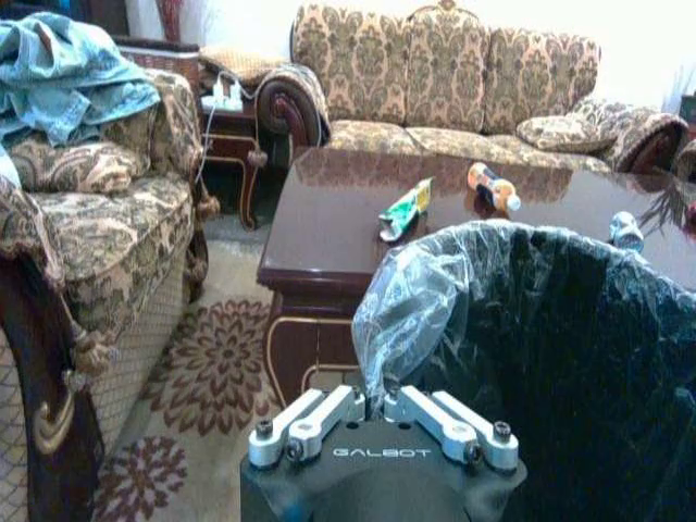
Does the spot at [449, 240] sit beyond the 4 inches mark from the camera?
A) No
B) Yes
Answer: B
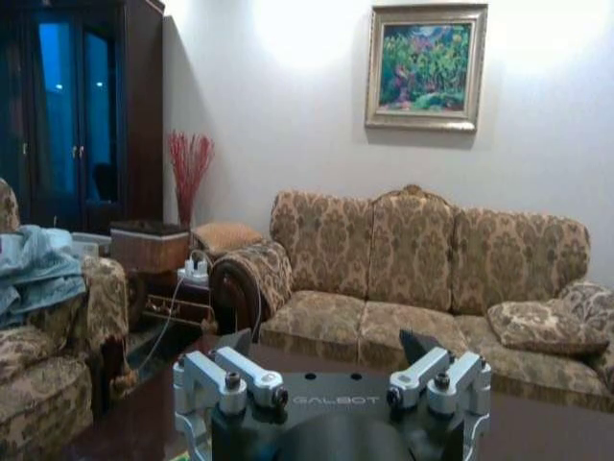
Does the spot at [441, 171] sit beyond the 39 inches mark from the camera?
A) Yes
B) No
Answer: A
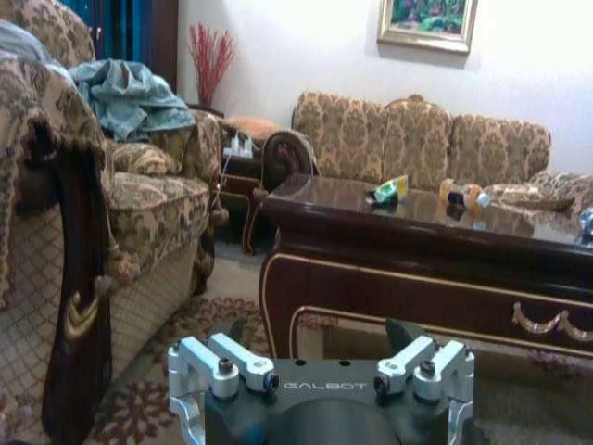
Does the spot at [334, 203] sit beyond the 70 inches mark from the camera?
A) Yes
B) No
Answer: B
